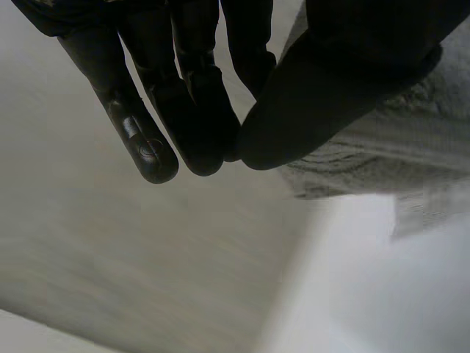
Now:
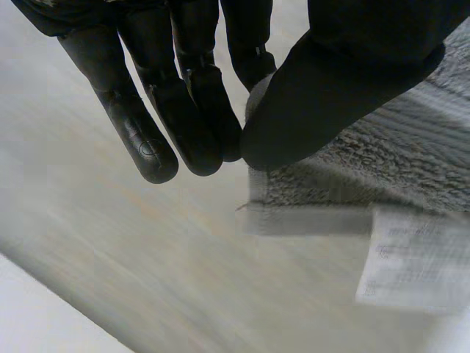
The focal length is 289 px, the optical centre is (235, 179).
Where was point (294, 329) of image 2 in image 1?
[181, 264]
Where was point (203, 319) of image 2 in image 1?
[90, 269]
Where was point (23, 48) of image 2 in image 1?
out of view
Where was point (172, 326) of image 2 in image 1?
[58, 282]
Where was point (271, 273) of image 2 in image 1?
[155, 215]
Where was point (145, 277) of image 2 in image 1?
[19, 238]
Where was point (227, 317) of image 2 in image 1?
[115, 263]
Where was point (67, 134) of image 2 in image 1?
out of view
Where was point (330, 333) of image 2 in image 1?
[214, 261]
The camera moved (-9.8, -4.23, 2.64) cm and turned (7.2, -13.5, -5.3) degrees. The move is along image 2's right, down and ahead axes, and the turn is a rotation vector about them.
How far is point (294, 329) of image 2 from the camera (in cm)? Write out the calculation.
Match in image 1: (181, 264)
Lens distortion: small
Without the rotation = (181, 264) rotated by (-7.2, 13.5, 5.3) degrees = (239, 301)
Shift in x = 239 - 294 = -55 px
Pixels from centre = 239 - 235 = 4 px
Depth = (focal length * move right - pixels from centre * move ahead) / shift = (289 * (-9.8) - 4 * 2.64) / (-55) = (-2832.2 - 10.56) / (-55) = -2842.76 / (-55) = 51.7 cm
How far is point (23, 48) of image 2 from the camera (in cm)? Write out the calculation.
Match in image 1: out of view, so can't triangulate
Depth by eye ≈ 62.2 cm
